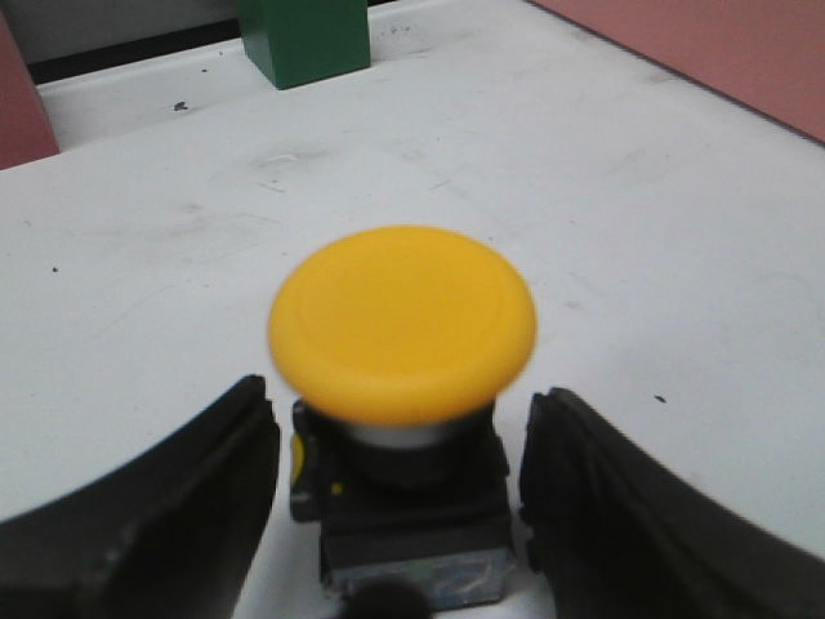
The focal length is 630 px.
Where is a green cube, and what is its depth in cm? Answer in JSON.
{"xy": [302, 41], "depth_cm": 28.3}
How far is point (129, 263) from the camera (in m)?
0.21
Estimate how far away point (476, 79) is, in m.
0.30
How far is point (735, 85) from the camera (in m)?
0.27
